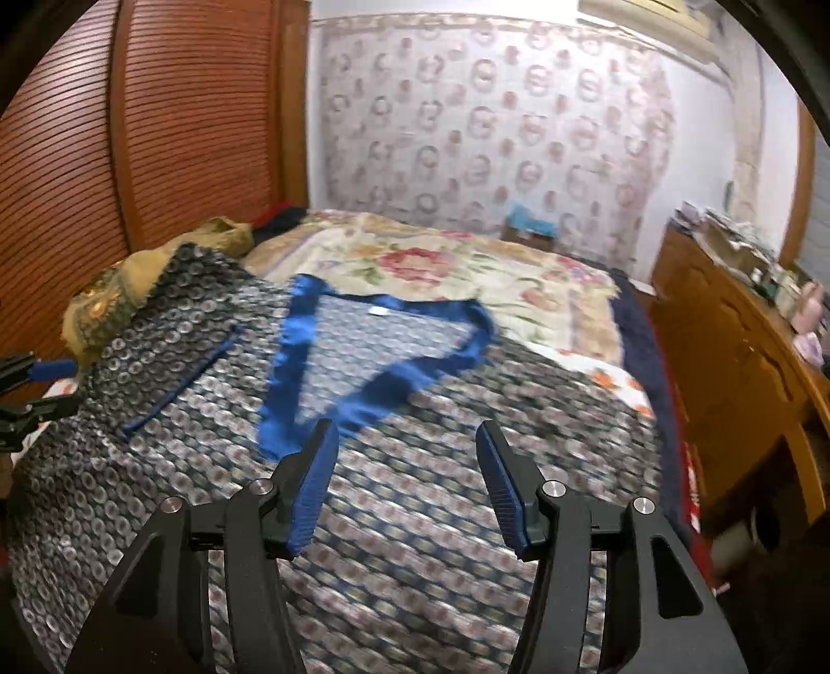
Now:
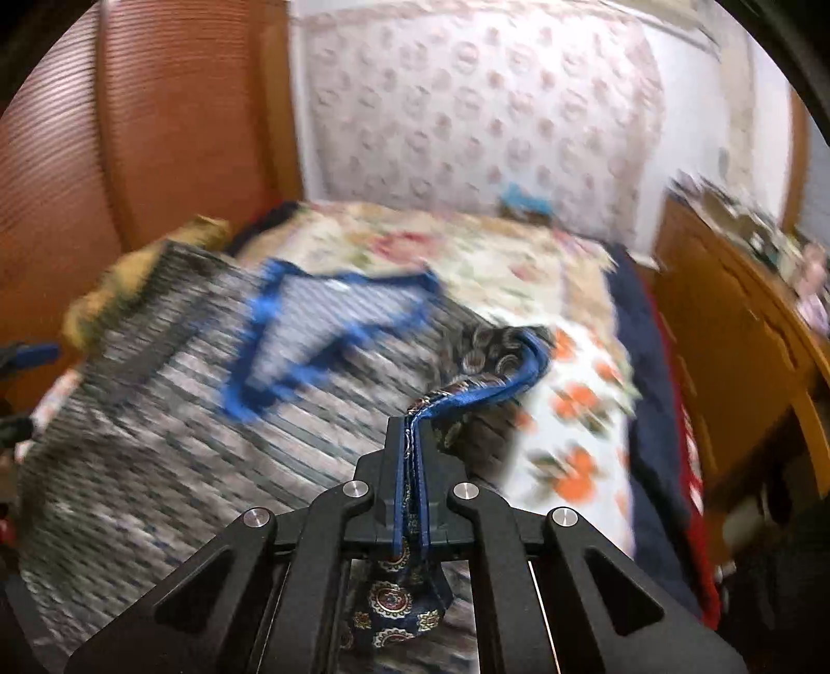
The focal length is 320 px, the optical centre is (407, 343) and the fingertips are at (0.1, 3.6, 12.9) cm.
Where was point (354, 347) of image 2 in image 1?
[410, 384]
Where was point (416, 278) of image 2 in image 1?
[458, 306]
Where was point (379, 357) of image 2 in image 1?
[444, 399]
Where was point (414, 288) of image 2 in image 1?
[458, 318]
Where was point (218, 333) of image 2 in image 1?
[245, 353]
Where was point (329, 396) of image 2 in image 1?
[391, 440]
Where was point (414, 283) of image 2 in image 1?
[458, 312]
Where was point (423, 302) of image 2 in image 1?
[471, 334]
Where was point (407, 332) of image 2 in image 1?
[463, 370]
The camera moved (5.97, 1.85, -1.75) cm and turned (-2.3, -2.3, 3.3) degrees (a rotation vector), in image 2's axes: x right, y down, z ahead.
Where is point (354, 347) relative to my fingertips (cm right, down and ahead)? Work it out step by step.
Match in image 1: (410, 384)
Lens distortion: small
Without the rotation = (410, 384) rotated by (2.3, 2.3, -3.3) degrees = (425, 370)
Shift in x = 425 - 354 = 71 px
Pixels from centre = 425 - 407 = 18 px
Depth = (focal length * move right - pixels from centre * move ahead) / shift = (320 * 5.97 - 18 * (-1.75)) / 71 = (1910.4 - (-31.5)) / 71 = 1941.9 / 71 = 27.4 cm
Right of the camera = (x - centre x) * depth / focal length = (354 - 407) * 27.4 / 320 = -4.5 cm
Down from the camera = (y - centre y) * depth / focal length = (347 - 343) * 27.4 / 320 = 0.3 cm
From the fingertips = (right, down, depth) - fingertips = (-4.5, 0.3, 27.4) - (0.1, 3.6, 12.9) = (-4.6, -3.3, 14.5) cm
Is that point where the fingertips would close? no
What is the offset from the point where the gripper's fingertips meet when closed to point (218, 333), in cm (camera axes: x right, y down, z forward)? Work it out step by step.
Match in image 1: (245, 353)
Lens distortion: too large to triangulate
Depth by eye: about 29.8 cm
Right of the camera: about -20.2 cm
Down from the camera: about -1.1 cm
From the fingertips = (right, down, depth) - fingertips = (-20.2, -1.1, 29.8) - (0.1, 3.6, 12.9) = (-20.3, -4.7, 16.9) cm
Is that point where the fingertips would close? no
